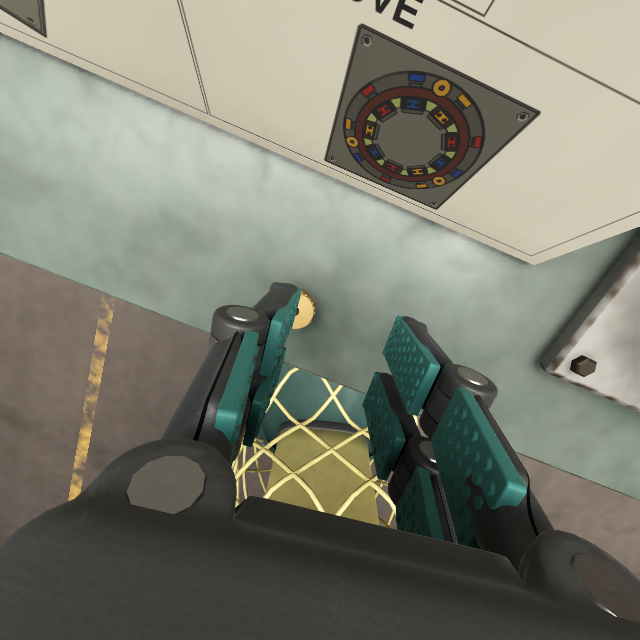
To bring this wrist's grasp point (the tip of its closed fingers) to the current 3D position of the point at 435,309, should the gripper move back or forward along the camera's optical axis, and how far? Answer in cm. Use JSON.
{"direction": "forward", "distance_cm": 8.0}

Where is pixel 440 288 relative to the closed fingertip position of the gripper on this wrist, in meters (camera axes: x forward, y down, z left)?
(0.075, -0.041, -0.075)

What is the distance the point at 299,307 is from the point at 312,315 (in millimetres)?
10

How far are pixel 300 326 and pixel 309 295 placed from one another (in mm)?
22

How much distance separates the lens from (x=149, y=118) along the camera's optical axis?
0.174 meters

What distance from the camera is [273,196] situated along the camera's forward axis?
0.611 feet

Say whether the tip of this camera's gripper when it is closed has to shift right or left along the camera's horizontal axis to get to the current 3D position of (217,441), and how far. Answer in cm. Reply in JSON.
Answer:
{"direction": "left", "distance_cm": 2.3}

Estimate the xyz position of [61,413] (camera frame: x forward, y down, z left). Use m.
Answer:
(1.304, 0.403, 1.116)

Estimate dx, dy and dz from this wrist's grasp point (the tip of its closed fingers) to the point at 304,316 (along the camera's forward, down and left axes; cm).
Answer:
(7.1, -2.2, 1.6)

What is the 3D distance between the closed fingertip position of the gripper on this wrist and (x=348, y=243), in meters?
0.097

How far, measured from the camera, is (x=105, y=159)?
0.599 feet

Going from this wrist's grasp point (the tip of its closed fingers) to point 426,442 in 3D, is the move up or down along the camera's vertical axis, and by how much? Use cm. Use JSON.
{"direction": "down", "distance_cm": 2.2}

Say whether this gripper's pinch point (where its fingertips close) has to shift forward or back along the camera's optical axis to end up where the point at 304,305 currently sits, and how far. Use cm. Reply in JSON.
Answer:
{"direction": "forward", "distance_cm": 6.9}

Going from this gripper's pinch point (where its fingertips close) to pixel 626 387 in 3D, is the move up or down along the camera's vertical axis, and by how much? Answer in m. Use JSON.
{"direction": "down", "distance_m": 0.026}

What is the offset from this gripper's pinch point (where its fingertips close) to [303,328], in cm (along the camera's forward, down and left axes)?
(8.8, -1.4, 1.8)

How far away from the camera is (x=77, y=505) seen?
0.098 ft

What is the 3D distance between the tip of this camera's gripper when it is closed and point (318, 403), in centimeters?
88.3

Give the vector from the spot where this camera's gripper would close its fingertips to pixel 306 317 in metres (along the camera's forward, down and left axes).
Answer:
(0.072, -0.022, 0.015)

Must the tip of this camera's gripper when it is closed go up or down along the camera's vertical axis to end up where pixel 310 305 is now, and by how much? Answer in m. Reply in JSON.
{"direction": "up", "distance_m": 0.030}
